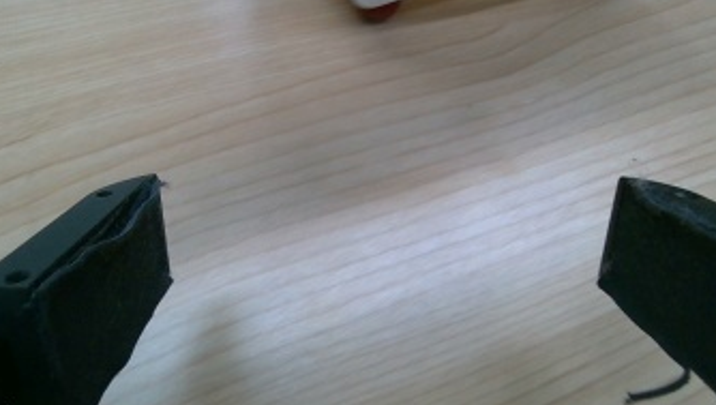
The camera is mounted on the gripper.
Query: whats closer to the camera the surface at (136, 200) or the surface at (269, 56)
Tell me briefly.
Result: Looks like the surface at (136, 200).
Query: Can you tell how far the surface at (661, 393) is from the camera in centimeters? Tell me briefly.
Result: Its depth is about 11.2 cm.
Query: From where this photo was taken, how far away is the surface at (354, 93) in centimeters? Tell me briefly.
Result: About 15.0 cm from the camera.
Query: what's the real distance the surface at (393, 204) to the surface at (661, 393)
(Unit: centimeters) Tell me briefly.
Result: Best guess: 7.7 cm.
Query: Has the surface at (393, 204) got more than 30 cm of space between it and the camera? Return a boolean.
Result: false
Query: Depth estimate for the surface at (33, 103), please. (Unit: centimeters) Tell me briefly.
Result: Somewhere near 14.2 cm.
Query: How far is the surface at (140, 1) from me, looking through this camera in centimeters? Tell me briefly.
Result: Looks like 16.7 cm.
